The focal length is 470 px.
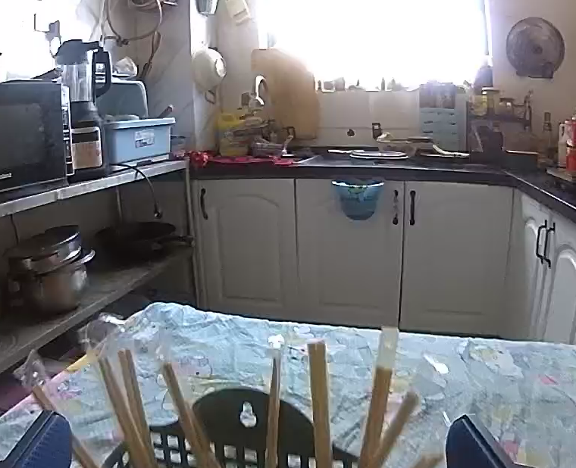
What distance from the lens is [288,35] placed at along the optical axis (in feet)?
7.423

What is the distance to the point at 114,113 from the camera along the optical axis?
1.677 metres

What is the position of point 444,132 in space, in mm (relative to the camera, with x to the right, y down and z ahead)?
(730, -487, 2061)

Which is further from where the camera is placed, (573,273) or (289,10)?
(289,10)

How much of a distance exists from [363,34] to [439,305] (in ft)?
4.466

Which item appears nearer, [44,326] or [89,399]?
[89,399]

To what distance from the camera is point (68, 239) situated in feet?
3.833

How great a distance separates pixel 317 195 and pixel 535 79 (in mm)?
1219

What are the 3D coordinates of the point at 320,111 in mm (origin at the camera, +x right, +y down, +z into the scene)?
(165, -605, 2241)

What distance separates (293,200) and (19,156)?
104.2 cm

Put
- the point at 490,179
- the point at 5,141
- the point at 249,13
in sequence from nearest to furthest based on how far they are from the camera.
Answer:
the point at 5,141 → the point at 490,179 → the point at 249,13

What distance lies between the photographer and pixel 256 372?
600mm

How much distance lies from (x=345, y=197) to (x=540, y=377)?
116.4 cm

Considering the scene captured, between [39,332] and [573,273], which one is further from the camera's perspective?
[39,332]

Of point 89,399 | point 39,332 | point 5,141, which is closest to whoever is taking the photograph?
point 89,399

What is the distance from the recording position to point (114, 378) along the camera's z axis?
0.297 metres

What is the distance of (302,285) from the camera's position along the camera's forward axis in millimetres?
1853

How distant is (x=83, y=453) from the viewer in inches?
9.65

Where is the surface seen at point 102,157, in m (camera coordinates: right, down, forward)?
(-0.554, -0.244, 1.321)

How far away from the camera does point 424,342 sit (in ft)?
2.173

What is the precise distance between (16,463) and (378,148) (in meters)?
2.112

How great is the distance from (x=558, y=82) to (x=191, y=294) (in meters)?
1.947

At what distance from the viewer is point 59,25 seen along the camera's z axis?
1.512 meters
